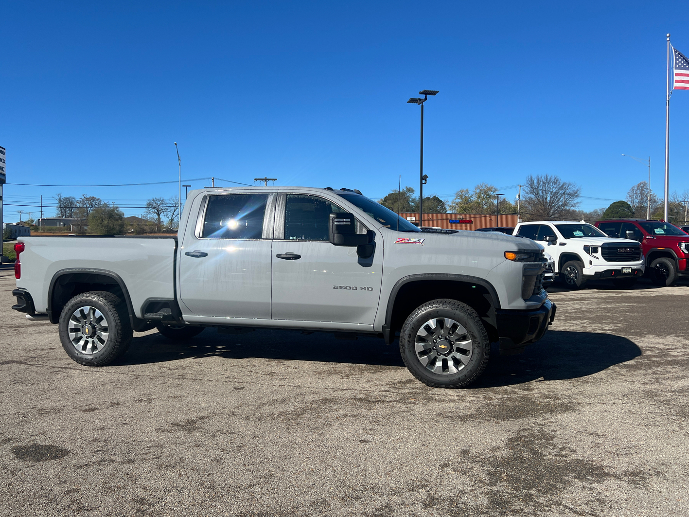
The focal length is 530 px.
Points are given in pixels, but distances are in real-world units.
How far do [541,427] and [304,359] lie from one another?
3.03m

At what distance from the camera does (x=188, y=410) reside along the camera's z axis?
15.1ft

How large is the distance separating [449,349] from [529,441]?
1.32 m

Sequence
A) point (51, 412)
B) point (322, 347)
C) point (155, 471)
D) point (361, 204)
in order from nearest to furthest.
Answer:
point (155, 471), point (51, 412), point (361, 204), point (322, 347)

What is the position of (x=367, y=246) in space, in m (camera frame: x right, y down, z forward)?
(0.23, -0.12, 5.24)

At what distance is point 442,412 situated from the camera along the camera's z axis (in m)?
4.51

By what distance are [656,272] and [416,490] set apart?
1457 centimetres

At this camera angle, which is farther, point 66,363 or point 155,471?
point 66,363

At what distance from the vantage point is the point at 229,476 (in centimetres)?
336

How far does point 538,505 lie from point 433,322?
7.38ft

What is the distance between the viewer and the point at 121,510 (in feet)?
9.80

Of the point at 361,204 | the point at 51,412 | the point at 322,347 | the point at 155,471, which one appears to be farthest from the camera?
the point at 322,347

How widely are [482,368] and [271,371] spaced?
2.26 m

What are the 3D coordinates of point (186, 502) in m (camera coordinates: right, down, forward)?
(-0.90, 1.38, 3.07)

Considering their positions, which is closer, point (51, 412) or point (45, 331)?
point (51, 412)

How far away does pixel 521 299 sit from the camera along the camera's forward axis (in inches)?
196

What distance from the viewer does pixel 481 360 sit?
4.96 metres

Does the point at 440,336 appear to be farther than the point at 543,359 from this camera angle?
No

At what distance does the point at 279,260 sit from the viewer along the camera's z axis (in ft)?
18.0

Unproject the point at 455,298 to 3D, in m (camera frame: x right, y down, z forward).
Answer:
(1.13, 0.41, 5.40)

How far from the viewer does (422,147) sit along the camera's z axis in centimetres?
2547

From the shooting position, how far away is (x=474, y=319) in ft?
16.2

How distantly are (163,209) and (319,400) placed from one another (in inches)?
2902
